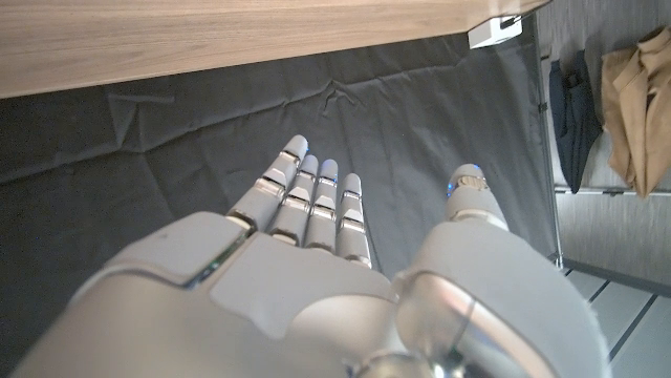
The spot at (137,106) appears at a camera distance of 40.9 cm.
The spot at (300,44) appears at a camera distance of 44.5 cm.
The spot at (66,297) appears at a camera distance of 40.0 cm.
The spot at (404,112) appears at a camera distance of 62.0 cm.
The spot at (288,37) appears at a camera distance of 40.7 cm.
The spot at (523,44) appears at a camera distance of 76.9 cm.
